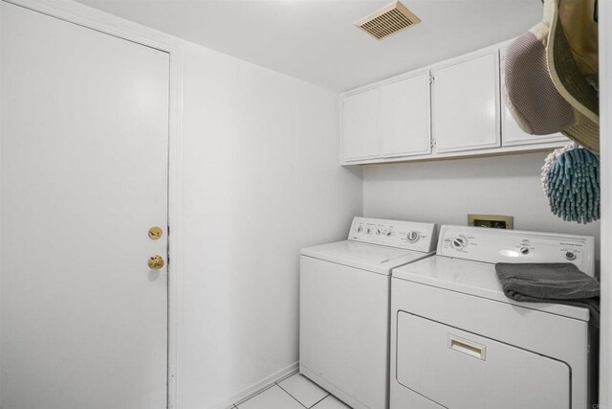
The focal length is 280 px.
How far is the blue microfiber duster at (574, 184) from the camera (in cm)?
59.0
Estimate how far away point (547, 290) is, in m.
1.071
